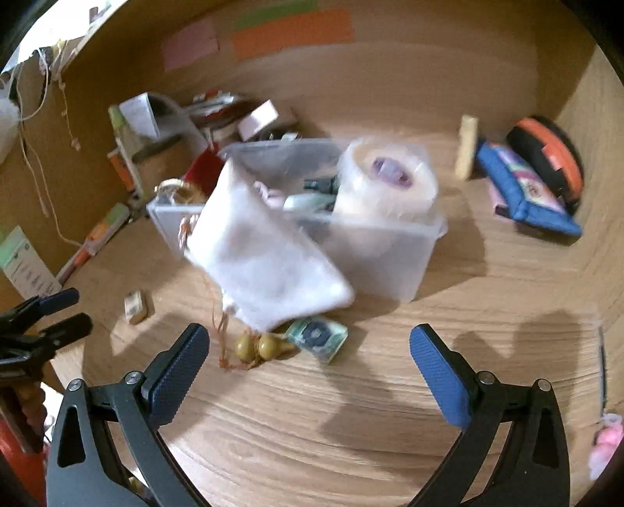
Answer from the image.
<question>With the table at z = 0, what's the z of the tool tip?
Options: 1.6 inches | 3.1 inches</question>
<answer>1.6 inches</answer>
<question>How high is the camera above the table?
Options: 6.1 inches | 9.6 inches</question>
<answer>6.1 inches</answer>
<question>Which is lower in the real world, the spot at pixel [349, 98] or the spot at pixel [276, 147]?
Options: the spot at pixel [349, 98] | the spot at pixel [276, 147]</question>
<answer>the spot at pixel [276, 147]</answer>
